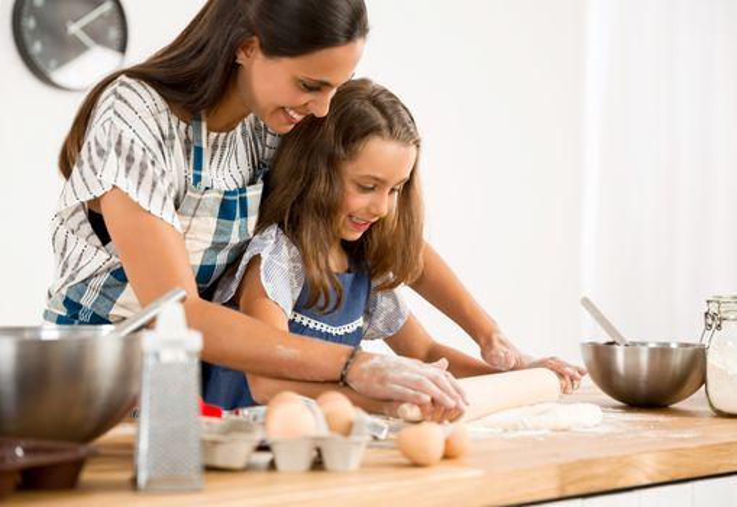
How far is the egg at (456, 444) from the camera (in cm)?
123.2
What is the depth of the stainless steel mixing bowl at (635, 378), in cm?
191.4
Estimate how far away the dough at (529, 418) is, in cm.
159.7
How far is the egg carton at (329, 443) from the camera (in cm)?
112.0
